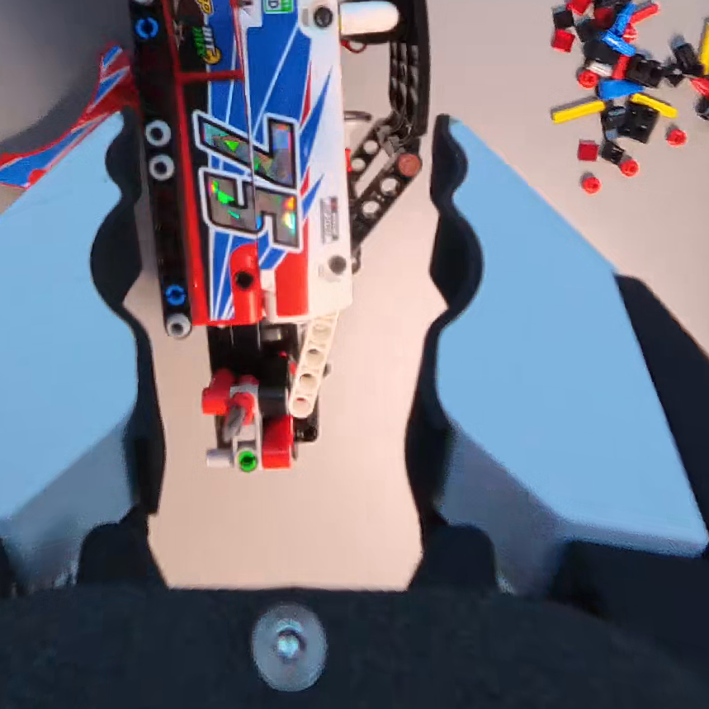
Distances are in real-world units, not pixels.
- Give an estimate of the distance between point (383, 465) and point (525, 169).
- About 15.6cm.
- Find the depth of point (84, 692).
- About 5.3cm.
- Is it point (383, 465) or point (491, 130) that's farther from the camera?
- Point (383, 465).
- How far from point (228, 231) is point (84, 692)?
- About 11.9cm.
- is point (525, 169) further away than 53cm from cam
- No.
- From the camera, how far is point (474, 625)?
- About 5.9cm.
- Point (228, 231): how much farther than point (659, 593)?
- About 9.3cm.
